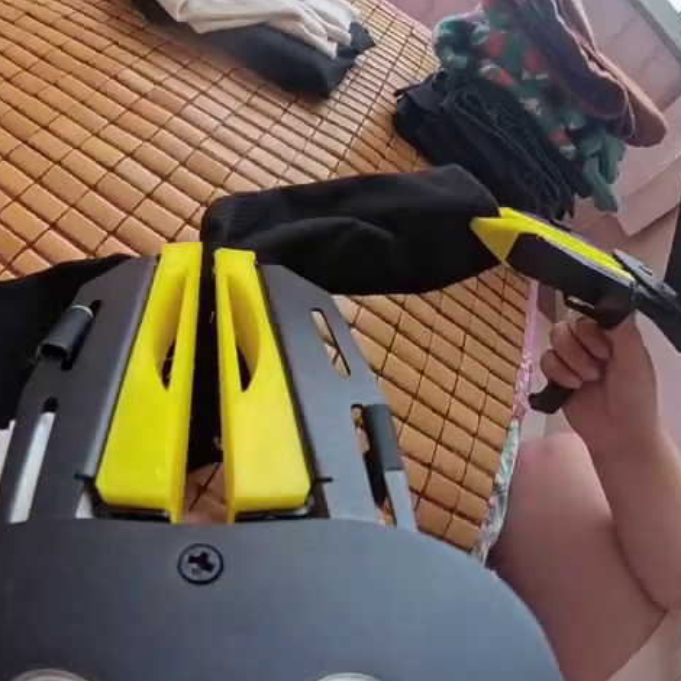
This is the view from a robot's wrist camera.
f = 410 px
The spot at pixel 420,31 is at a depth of 24.2 inches.
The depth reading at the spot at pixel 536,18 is 12.5 inches.
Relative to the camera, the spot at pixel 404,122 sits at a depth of 17.1 inches.
